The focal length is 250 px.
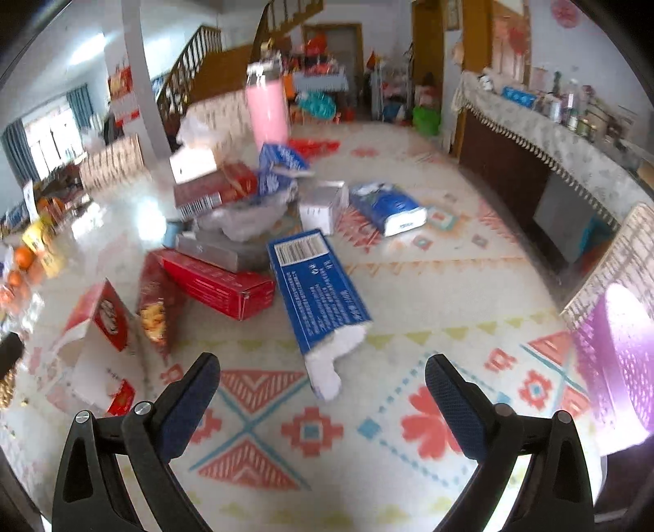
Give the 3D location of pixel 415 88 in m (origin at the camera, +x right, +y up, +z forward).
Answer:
(1.332, 2.805, 2.639)

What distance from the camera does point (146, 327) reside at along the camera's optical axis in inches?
5.93

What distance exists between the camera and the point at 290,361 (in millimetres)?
165

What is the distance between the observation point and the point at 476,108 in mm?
976

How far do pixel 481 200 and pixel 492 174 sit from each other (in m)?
1.190

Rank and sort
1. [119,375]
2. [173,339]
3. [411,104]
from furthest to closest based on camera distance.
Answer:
[411,104], [173,339], [119,375]

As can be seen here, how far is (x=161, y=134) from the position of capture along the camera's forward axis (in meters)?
2.111

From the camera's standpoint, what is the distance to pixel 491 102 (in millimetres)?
835

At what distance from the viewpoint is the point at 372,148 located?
416 mm

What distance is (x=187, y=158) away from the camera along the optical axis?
36.9cm

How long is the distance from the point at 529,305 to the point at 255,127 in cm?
49.2

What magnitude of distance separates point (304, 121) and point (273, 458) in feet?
8.697

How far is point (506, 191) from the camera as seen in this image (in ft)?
3.755

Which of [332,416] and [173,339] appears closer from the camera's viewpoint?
[332,416]

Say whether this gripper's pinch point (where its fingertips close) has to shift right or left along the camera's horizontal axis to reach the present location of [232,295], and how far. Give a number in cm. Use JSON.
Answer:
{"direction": "left", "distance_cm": 6.0}

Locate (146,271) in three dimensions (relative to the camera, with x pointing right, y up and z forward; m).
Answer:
(-0.142, 0.009, 0.167)

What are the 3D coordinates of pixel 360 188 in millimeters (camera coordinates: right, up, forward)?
(40, 100, 254)

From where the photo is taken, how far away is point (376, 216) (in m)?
0.233

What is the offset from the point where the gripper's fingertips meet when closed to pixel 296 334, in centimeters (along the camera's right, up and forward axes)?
(-1.6, 0.7, 1.1)

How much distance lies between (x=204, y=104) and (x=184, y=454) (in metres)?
1.053

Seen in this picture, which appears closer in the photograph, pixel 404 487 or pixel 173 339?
pixel 404 487

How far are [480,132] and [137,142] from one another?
167.6cm

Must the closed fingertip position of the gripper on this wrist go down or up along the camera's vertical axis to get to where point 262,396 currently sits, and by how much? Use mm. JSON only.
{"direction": "down", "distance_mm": 38}

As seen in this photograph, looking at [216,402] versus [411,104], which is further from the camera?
[411,104]

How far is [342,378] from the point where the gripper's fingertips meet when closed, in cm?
3.7

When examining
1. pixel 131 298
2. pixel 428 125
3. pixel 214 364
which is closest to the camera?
pixel 214 364

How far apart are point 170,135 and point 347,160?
3.369 metres
